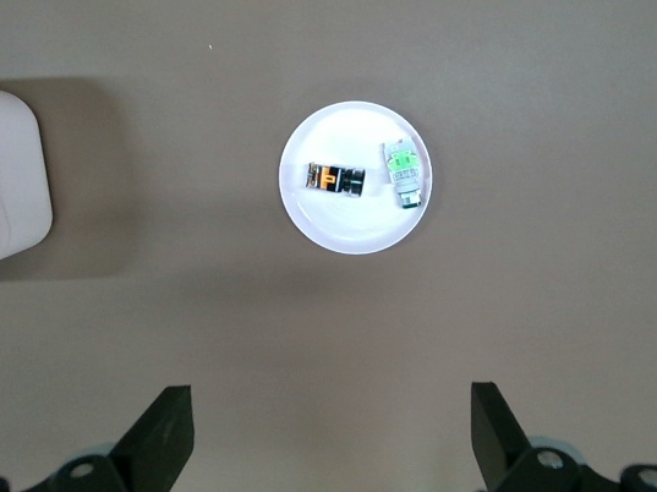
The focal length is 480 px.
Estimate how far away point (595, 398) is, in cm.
62.2
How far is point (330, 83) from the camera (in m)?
0.57
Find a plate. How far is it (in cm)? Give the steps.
Pixel: (344, 135)
Endpoints: (279, 178), (431, 178)
Size in pixels = 431 - 279 = 152 px
True size ~ 18.3 cm
Depth = focal length * true size / size in pixels = 480 * 18.3 / 152 = 57.8 cm
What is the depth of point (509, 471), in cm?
10.6
